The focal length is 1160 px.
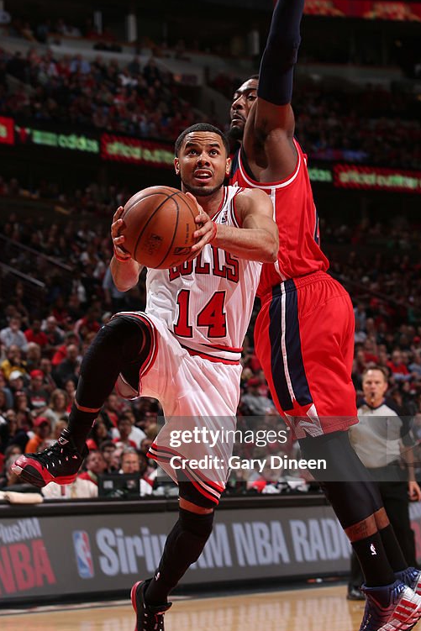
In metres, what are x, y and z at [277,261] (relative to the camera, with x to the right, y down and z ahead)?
(0.31, -0.25, 5.30)

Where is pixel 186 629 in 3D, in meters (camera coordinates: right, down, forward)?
(-0.19, 2.47, 9.16)

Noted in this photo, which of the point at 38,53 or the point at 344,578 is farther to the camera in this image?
the point at 38,53

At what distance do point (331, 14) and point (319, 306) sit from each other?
34946 mm

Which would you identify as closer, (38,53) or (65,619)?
(65,619)

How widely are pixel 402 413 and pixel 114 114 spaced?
20370 millimetres

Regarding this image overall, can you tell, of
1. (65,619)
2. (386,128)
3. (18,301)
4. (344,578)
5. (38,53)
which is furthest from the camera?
(386,128)

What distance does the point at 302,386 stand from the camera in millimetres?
5064

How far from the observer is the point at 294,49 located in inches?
198

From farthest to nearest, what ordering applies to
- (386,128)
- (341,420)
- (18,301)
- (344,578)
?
(386,128)
(18,301)
(344,578)
(341,420)

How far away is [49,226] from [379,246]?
11.6 metres

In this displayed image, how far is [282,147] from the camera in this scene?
515 cm

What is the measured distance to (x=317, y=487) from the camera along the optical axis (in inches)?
543

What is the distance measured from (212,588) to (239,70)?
90.8ft

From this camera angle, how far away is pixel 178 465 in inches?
210

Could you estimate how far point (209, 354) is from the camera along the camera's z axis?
5369 millimetres

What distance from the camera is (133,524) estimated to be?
39.1 feet

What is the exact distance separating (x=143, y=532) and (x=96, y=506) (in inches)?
24.6

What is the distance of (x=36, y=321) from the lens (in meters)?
18.9

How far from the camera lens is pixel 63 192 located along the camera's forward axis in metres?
32.2

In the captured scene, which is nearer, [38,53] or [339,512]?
[339,512]

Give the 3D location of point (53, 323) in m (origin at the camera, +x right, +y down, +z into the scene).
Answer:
(-2.45, 0.13, 18.12)

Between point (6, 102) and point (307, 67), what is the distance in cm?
1431
